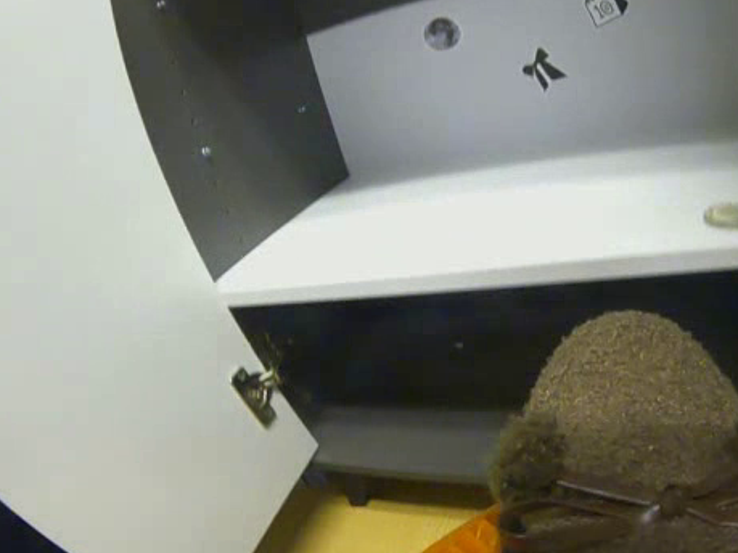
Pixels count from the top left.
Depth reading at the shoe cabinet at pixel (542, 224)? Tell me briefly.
Roughly 336 millimeters from the viewpoint.

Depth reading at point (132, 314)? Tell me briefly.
Roughly 333 millimeters from the viewpoint.

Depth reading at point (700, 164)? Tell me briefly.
Roughly 342 millimeters from the viewpoint.

